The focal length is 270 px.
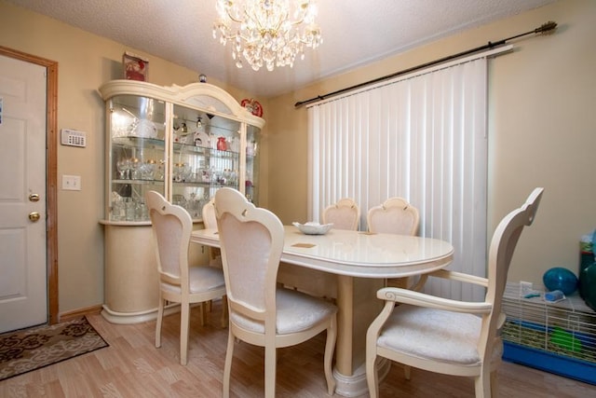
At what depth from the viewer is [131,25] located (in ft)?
7.48

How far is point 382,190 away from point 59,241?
2.92 metres

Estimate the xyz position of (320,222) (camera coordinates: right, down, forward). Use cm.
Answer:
(28, 28, 327)

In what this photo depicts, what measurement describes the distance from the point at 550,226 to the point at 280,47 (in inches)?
90.3

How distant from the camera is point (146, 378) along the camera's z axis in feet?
5.07

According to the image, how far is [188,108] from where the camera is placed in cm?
269

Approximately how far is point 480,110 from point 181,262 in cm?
253

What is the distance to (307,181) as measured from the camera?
3.40 metres

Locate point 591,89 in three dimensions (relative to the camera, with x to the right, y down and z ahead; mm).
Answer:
(1985, -736, 1823)

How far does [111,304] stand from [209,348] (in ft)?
3.53

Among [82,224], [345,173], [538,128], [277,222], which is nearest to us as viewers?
[277,222]

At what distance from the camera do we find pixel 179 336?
207 cm

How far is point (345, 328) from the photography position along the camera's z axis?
1.44 m

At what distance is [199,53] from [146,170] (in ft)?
4.20

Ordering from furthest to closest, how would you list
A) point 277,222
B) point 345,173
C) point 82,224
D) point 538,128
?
point 345,173 > point 82,224 > point 538,128 > point 277,222

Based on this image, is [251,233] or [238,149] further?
[238,149]

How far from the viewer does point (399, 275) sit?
1076mm

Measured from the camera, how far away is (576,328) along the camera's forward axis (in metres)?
1.61

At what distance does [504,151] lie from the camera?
84.0 inches

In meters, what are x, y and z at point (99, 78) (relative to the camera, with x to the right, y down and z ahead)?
(-1.80, -1.09, 2.44)

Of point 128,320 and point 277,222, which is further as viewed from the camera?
point 128,320

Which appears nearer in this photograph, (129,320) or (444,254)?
(444,254)

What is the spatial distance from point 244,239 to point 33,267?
2.13m
